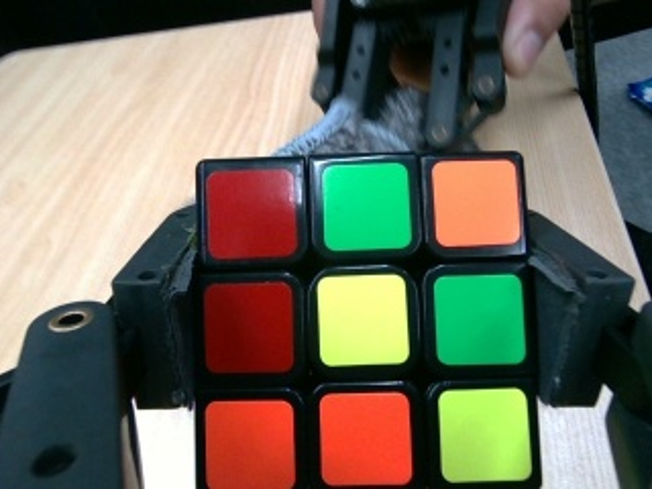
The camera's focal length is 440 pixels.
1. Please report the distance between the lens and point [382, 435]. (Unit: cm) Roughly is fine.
~8 centimetres
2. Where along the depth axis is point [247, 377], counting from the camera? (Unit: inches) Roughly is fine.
~3 inches
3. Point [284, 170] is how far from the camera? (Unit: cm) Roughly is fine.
~8 centimetres
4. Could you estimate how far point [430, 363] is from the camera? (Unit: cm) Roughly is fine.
~8 centimetres
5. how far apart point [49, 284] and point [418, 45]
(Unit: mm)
~257 millimetres
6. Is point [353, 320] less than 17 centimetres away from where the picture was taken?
yes
